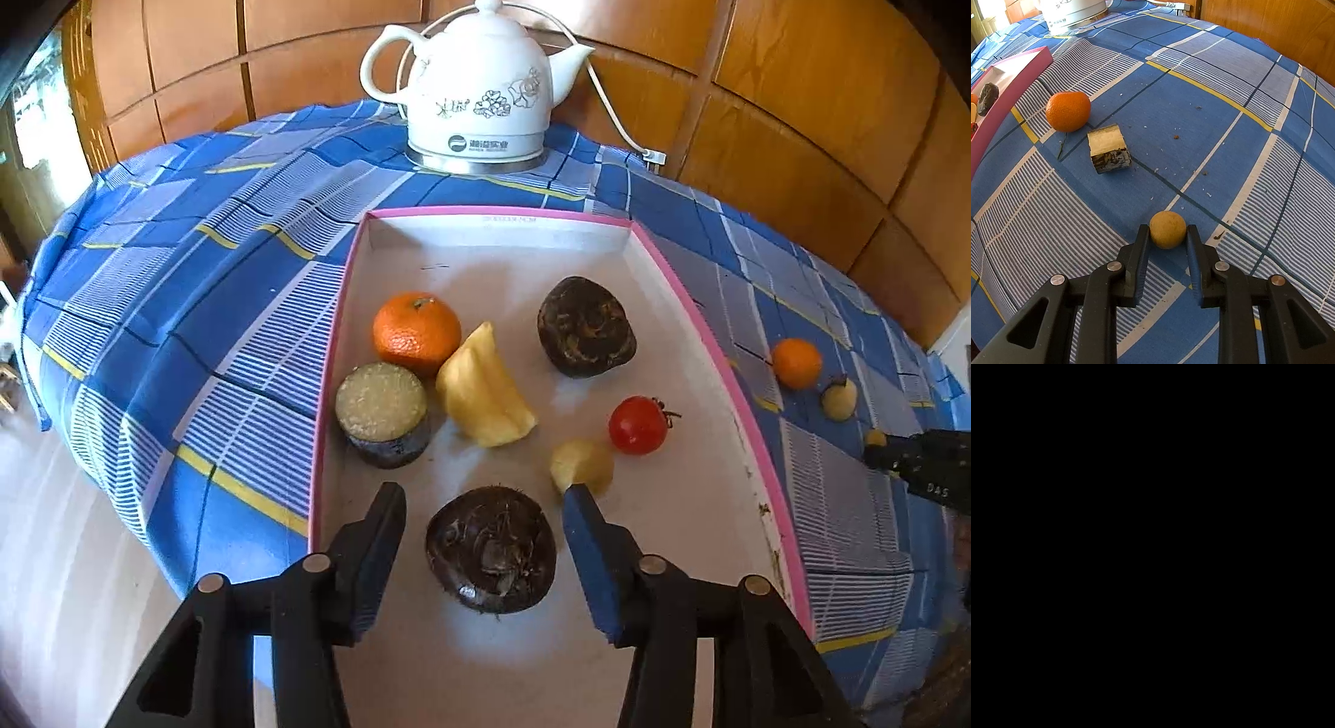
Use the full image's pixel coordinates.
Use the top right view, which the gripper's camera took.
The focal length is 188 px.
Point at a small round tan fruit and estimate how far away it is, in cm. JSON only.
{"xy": [1168, 233], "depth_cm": 10.8}
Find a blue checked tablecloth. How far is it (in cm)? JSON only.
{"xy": [1263, 165], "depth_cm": 14.6}
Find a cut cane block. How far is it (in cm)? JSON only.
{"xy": [1108, 147], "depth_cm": 11.7}
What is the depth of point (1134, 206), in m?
0.13
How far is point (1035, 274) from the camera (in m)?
0.10
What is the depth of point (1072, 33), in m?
0.24
